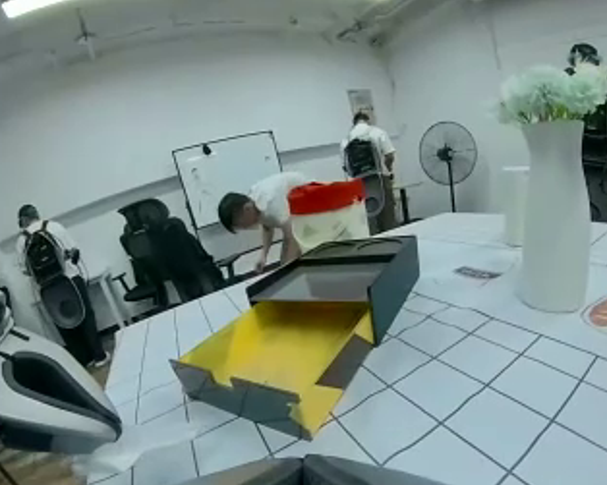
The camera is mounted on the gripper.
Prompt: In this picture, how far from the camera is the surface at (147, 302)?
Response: 10.1 feet

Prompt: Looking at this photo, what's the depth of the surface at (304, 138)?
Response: 12.8 feet

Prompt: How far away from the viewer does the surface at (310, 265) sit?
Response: 1.8 feet

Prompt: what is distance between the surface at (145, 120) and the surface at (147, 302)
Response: 6.8 feet

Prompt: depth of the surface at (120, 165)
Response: 9.8 feet

